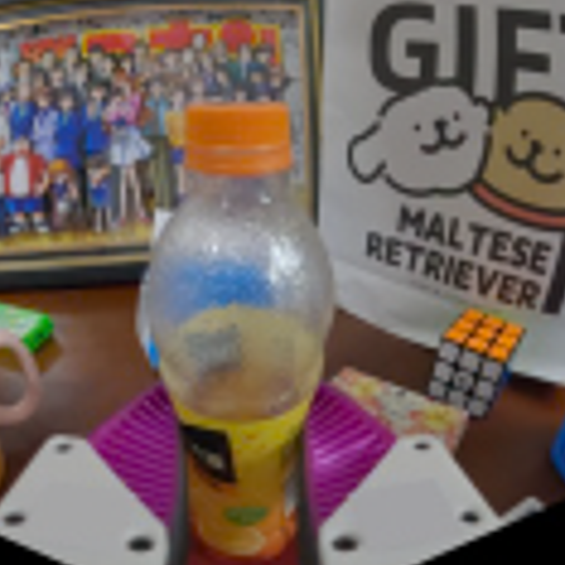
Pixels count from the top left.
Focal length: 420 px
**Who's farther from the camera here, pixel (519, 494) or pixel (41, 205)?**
Pixel (41, 205)

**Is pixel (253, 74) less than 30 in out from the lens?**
Yes

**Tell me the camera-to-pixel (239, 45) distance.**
16.6 in

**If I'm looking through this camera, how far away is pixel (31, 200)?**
15.9 in

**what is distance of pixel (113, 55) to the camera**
15.2 in

